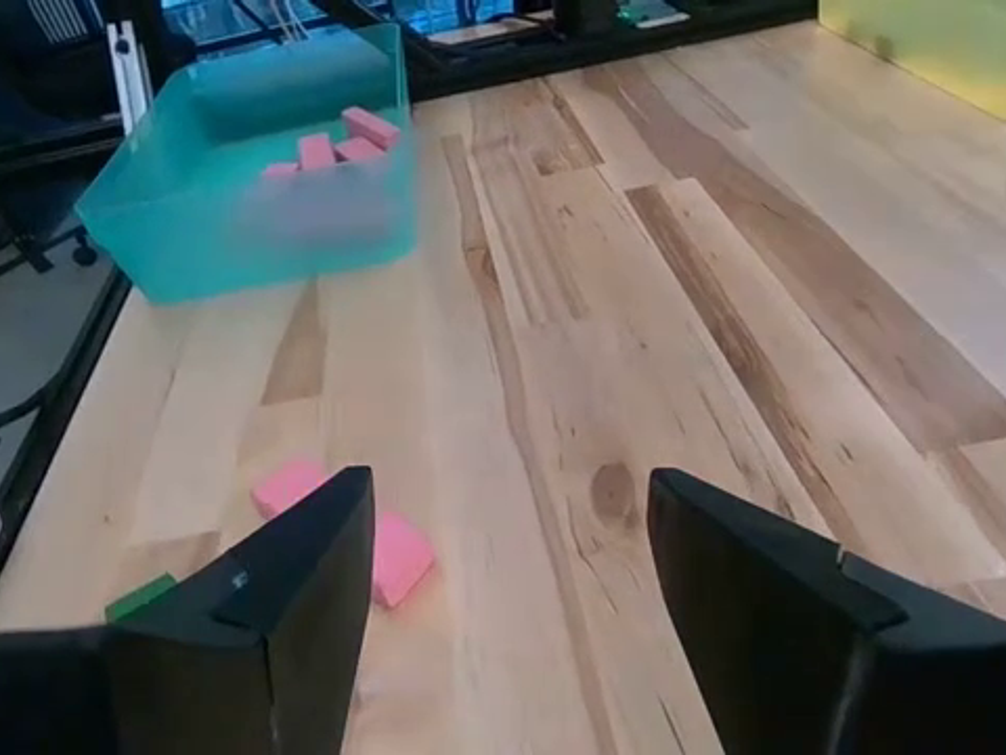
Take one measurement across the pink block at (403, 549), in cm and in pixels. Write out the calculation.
Real size ≈ 2.8 cm
Endpoints: (403, 519), (403, 598)
Size in the image = 598 - 519 = 79 px
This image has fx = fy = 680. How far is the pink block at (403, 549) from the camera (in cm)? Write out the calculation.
Distance = focal length · real size / size in the image = 680 · 2.8 / 79 = 24.1 cm
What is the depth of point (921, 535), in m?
0.221
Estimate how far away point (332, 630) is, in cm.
7.9
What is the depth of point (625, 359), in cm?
30.6
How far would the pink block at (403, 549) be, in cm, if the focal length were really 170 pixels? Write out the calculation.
Distance = focal length · real size / size in the image = 170 · 2.8 / 79 = 6.0 cm
